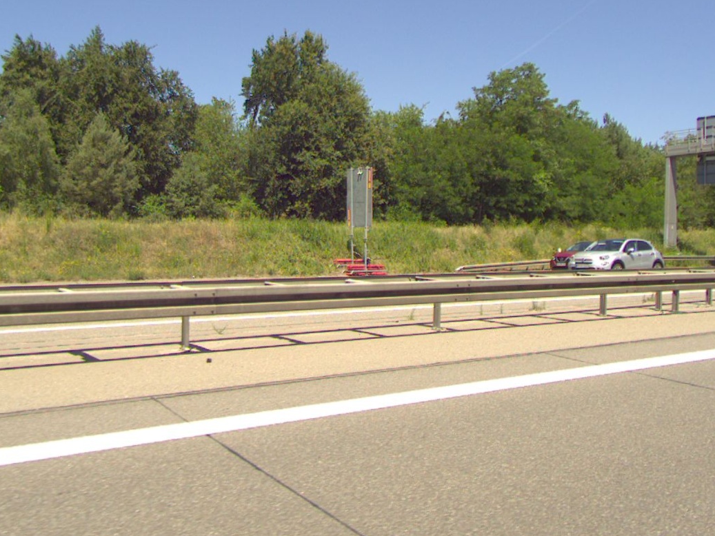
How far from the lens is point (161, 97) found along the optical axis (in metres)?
61.5

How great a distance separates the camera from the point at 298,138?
50.9 meters

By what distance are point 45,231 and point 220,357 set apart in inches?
878

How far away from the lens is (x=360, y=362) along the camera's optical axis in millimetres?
7075

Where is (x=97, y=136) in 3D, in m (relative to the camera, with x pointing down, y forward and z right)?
(-9.07, 46.65, -18.79)

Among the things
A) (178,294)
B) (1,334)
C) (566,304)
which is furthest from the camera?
(566,304)

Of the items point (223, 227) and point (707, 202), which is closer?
point (223, 227)

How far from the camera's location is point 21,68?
2231 inches

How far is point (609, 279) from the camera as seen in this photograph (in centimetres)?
1207

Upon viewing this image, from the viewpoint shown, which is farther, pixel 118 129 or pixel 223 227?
pixel 118 129

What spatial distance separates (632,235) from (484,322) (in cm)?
4465

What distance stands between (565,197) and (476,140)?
34.6 feet

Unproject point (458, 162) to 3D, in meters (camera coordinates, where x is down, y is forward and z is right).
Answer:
(-7.24, 49.59, 7.03)

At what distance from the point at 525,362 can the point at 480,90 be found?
2092 inches

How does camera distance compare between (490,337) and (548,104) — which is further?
(548,104)

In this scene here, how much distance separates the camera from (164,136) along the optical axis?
5729 cm

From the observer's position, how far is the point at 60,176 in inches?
1815

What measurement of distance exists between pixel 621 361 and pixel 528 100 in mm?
54569

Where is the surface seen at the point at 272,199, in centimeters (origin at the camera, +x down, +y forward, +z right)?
(-513, 5239, -676)

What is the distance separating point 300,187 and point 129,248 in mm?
22552

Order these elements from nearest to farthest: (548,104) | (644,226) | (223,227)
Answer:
1. (223,227)
2. (644,226)
3. (548,104)

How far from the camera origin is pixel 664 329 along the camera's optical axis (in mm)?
10185

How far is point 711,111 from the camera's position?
50074mm
